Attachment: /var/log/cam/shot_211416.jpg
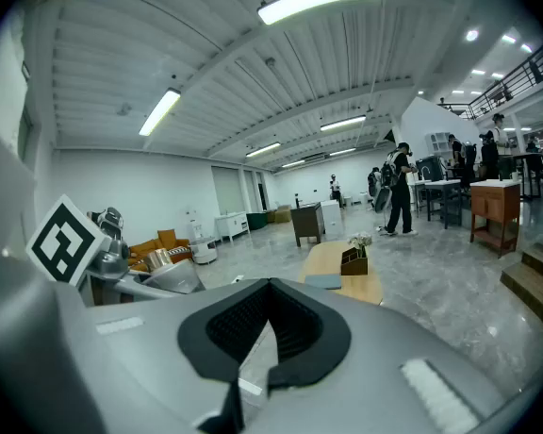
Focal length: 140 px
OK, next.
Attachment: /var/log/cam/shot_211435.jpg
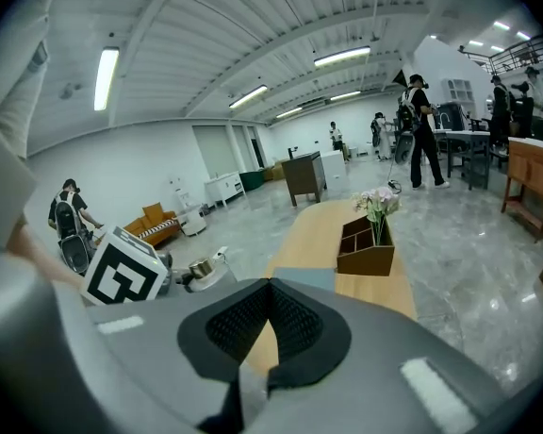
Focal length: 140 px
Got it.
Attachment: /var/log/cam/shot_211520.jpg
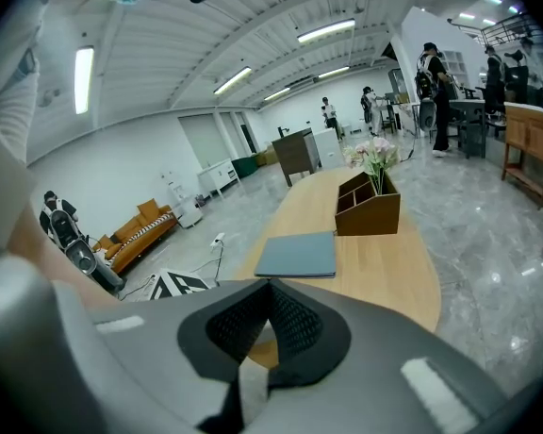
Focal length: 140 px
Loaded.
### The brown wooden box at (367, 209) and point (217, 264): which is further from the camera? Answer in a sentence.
Of the brown wooden box at (367, 209) and point (217, 264), the one farther from the camera is point (217, 264).

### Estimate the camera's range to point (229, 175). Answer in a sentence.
The range from the camera to point (229, 175) is 3.84 meters.

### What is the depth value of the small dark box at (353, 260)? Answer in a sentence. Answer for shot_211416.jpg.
The small dark box at (353, 260) has a depth from the camera of 0.74 meters.

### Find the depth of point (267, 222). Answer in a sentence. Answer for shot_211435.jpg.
From the lens, point (267, 222) is about 2.04 meters away.

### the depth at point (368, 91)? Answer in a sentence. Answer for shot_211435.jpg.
From the lens, point (368, 91) is about 3.12 meters away.

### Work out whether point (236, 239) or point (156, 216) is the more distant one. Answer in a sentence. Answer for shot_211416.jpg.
Of point (236, 239) and point (156, 216), the one farther from the camera is point (236, 239).

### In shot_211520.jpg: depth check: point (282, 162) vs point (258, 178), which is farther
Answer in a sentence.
Between point (282, 162) and point (258, 178), the greater distance from the camera belongs to point (258, 178).

